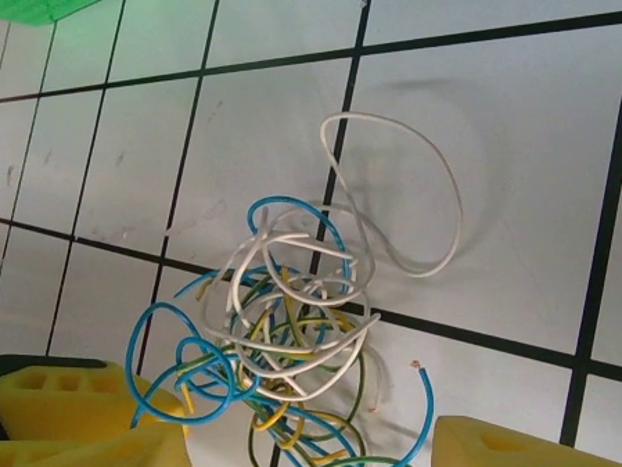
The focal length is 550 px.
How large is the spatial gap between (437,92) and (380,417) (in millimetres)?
115

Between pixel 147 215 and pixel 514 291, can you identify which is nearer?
pixel 514 291

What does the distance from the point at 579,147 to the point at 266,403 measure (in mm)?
136

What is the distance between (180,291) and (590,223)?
0.589ft

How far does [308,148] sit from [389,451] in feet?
0.397

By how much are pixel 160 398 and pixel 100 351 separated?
14.1cm

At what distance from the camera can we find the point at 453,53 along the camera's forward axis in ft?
0.636

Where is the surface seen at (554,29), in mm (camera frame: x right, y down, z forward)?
(76, -63, 172)

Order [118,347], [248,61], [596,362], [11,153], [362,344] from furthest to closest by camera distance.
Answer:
[11,153]
[118,347]
[248,61]
[362,344]
[596,362]

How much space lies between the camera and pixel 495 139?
17.9 centimetres

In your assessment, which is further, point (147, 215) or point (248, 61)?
point (147, 215)

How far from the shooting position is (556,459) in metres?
0.073

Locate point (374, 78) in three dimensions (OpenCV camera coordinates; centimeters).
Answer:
(2.4, -6.0, 21.3)

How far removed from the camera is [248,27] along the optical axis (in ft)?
0.878

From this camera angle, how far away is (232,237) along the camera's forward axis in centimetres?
24.9

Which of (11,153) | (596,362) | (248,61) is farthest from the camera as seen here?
(11,153)

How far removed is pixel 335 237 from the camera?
0.209 metres

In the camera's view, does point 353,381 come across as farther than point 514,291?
Yes

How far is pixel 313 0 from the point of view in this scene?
0.243 metres

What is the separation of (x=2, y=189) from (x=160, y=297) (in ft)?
0.791

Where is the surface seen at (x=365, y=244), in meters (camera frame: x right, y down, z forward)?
(0.020, 0.004, 0.202)

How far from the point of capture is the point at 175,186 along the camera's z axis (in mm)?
283

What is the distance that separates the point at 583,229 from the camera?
15.7 cm
